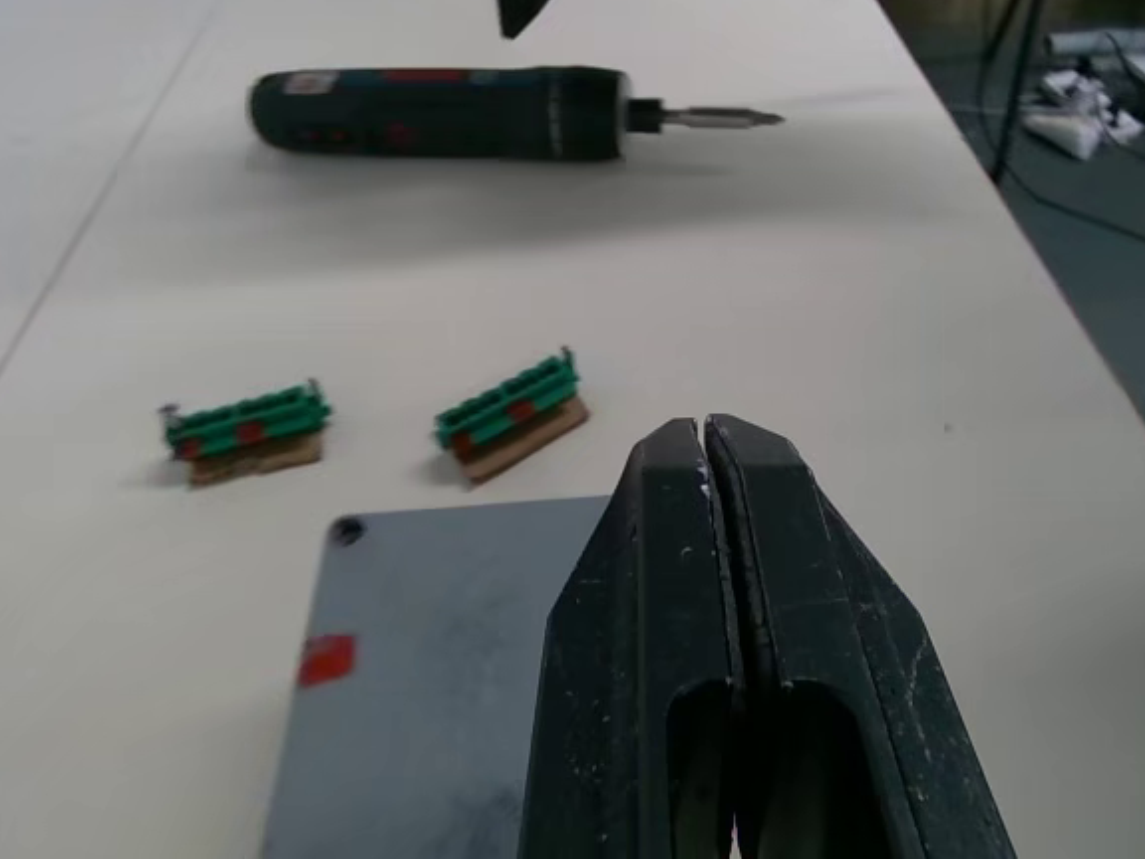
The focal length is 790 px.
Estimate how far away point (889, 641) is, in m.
0.062
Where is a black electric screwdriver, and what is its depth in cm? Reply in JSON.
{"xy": [539, 112], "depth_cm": 31.9}
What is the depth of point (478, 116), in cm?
32.4
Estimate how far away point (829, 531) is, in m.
0.071
